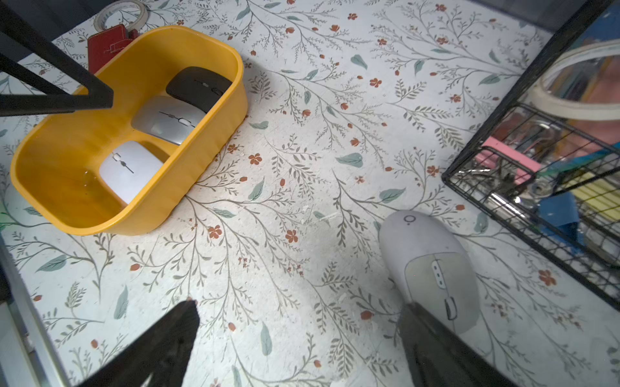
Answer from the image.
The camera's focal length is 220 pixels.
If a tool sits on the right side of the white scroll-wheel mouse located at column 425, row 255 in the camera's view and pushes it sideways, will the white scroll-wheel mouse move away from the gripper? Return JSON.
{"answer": "no"}
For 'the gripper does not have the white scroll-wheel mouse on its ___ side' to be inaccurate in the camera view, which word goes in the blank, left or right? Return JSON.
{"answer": "right"}
